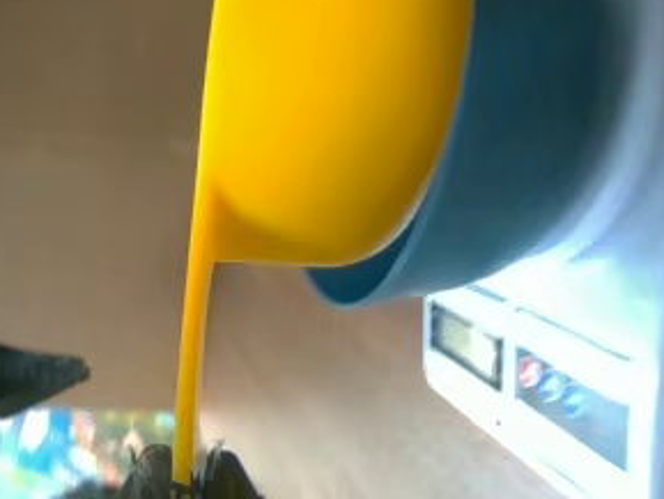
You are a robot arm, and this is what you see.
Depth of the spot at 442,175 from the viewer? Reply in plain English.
That's 0.207 m.
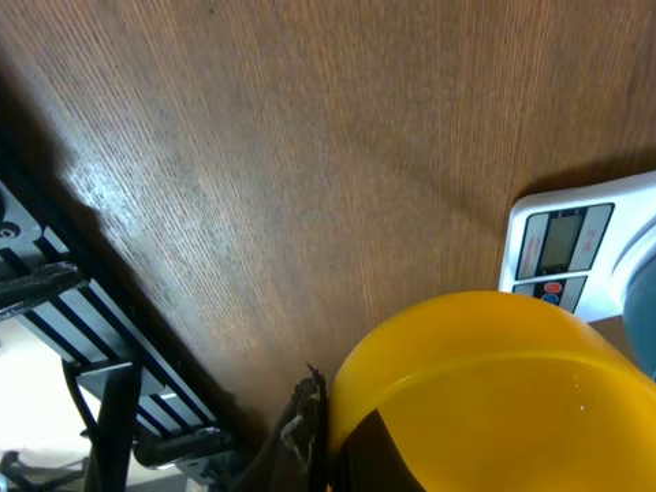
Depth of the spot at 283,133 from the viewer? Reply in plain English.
That's 0.233 m.
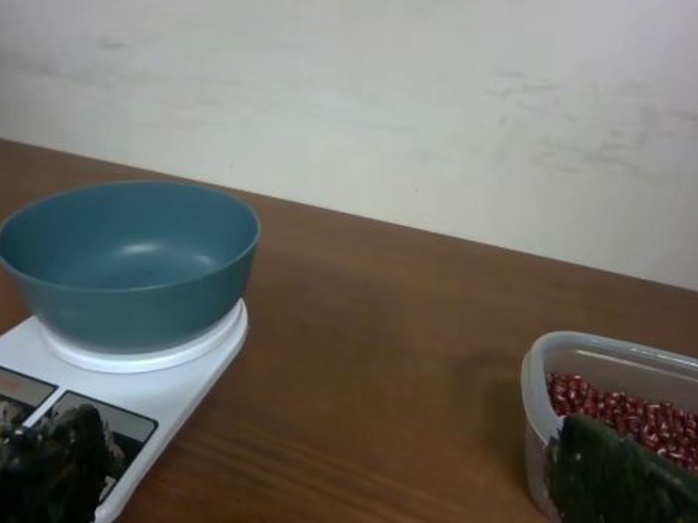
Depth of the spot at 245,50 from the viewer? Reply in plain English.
That's 0.595 m.
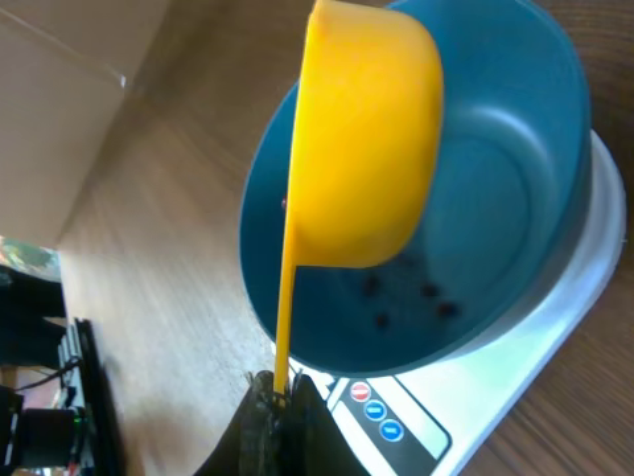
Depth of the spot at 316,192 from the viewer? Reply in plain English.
That's 0.094 m.
